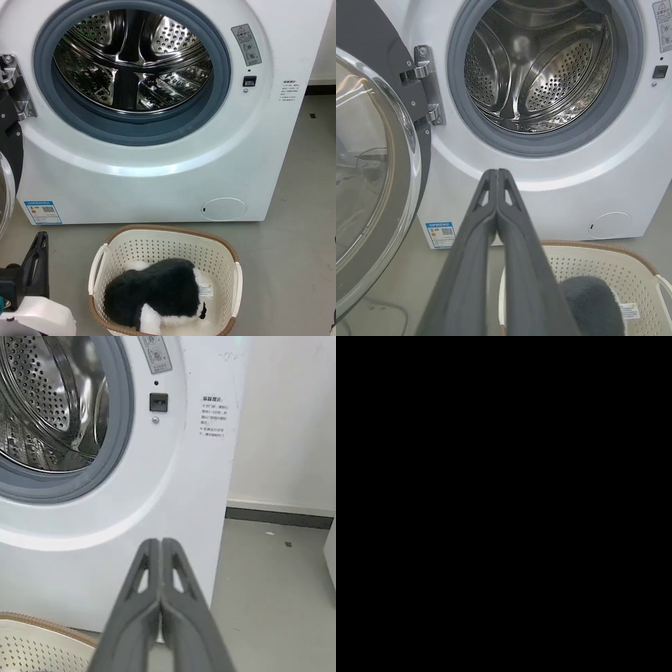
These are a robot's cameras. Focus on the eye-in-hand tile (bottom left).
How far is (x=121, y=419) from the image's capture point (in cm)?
43.8

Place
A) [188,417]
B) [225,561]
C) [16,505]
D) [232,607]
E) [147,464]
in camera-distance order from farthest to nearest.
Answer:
[225,561], [232,607], [16,505], [147,464], [188,417]

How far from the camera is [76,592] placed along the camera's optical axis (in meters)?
0.597

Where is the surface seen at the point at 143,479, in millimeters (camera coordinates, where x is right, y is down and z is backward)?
(-34, -34, -480)

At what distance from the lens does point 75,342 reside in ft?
2.499

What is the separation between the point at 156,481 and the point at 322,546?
67.6 centimetres

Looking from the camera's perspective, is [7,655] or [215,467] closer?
[215,467]

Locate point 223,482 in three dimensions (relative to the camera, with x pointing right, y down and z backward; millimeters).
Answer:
(71, -28, -442)

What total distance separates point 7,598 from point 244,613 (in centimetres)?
50.3

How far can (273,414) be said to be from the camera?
886 millimetres

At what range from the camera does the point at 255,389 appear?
863 millimetres

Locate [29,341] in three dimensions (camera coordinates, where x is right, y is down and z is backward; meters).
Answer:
(-0.305, -0.357, -0.749)

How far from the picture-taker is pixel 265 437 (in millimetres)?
918

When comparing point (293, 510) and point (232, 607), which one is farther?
point (293, 510)

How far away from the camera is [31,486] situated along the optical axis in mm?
532

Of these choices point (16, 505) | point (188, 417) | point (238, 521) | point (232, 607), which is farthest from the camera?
point (238, 521)

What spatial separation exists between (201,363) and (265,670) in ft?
1.817

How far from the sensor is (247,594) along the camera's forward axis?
31.47 inches

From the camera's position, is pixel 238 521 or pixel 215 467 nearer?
pixel 215 467

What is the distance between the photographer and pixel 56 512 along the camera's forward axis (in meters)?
0.532

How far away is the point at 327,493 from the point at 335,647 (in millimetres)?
447

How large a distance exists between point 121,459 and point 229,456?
0.483 ft

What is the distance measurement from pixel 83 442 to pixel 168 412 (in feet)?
1.655
